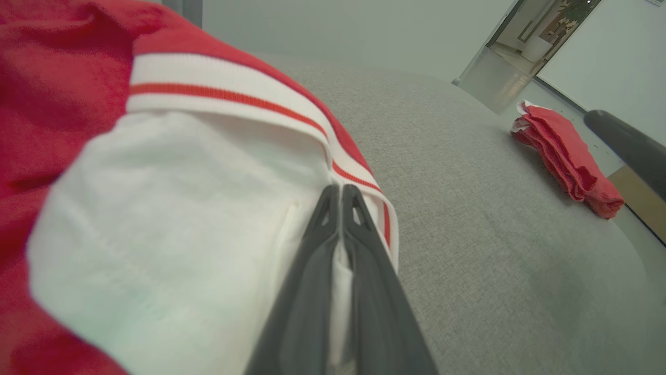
Which object, the point at (x=613, y=237) or the point at (x=458, y=184), has more distance to the camera? the point at (x=613, y=237)
Give me the range from the camera to the point at (x=559, y=234). Use millimetres. about 272 millimeters
Depth of the point at (x=503, y=208) from the viewer? Use millimetres. about 252 millimeters
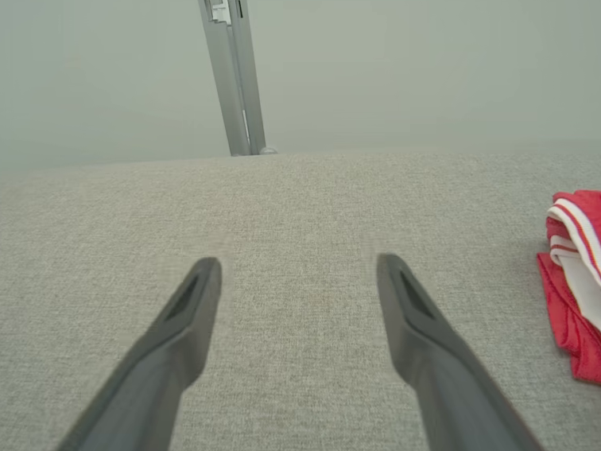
Which object, the point at (x=26, y=257) or the point at (x=119, y=386), has more distance to the camera? the point at (x=26, y=257)
Give me the range from the camera to the point at (x=393, y=20). Use millimetres. about 636 millimeters
Depth of the point at (x=587, y=261) from the viewer? Use millimetres. about 200 millimeters
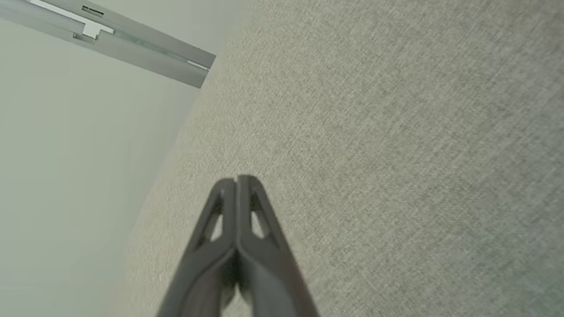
Which object, the point at (x=536, y=109) or the point at (x=304, y=11), has more distance to the camera? the point at (x=304, y=11)
Give me the range from the camera to the point at (x=113, y=70). Use millimetres. about 668 millimeters
Depth of the point at (x=195, y=170) from the viewer? Use millimetres. about 388 millimeters
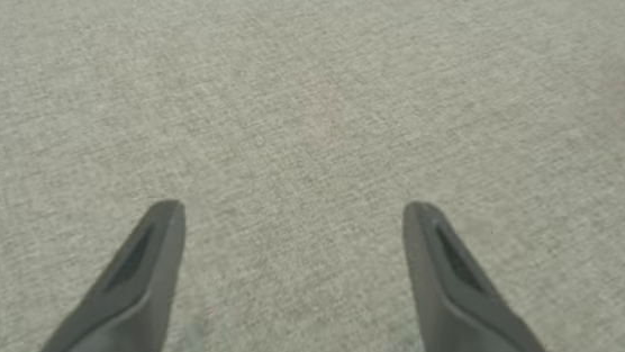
Which object, the point at (x=38, y=326) or the point at (x=299, y=200), has more distance to the camera? the point at (x=299, y=200)
Give me the range from the camera to the point at (x=447, y=301). Use millimetres. about 84 millimeters
Depth of the point at (x=589, y=341) from the viewer? Use millimetres. about 131 millimeters
